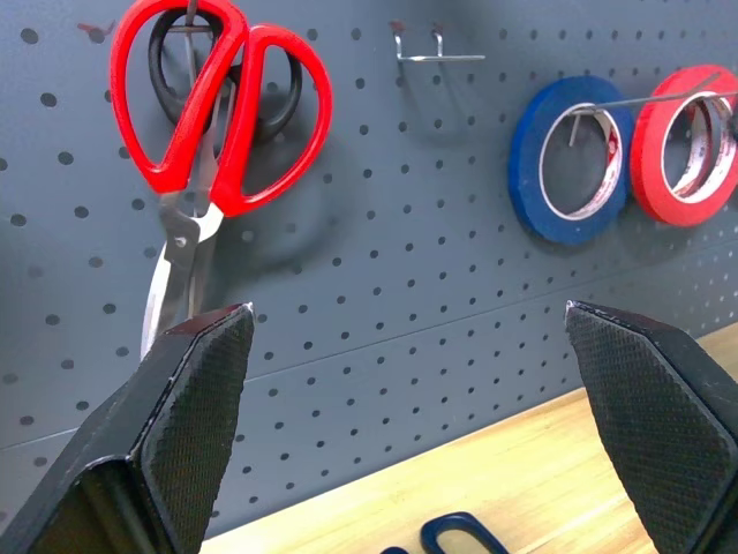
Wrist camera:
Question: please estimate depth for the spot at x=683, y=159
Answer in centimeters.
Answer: approx. 36.0 centimeters

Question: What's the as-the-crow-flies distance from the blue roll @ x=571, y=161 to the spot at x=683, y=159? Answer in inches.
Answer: approx. 4.5 inches

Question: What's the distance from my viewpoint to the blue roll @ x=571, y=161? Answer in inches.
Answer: approx. 12.8 inches

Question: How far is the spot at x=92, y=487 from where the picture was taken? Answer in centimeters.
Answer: approx. 5.6 centimeters

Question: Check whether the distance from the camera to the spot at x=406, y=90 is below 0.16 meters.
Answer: no

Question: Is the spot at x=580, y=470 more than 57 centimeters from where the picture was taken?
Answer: no

